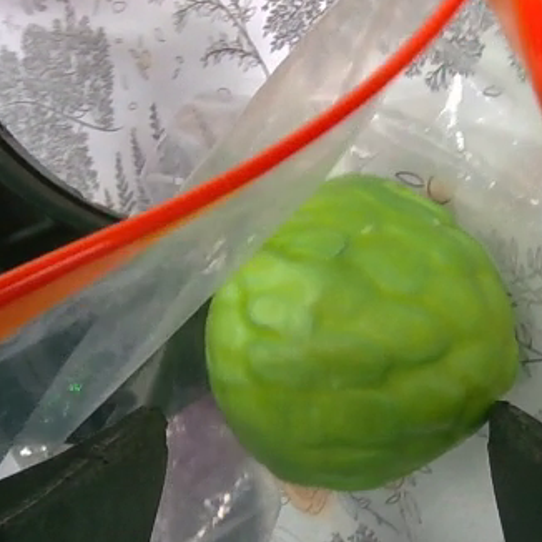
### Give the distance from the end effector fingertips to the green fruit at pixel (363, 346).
2.4 cm away.

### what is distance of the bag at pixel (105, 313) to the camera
The depth is 17.4 cm.

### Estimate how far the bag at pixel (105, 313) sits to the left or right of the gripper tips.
6.0 cm to the left, approximately.

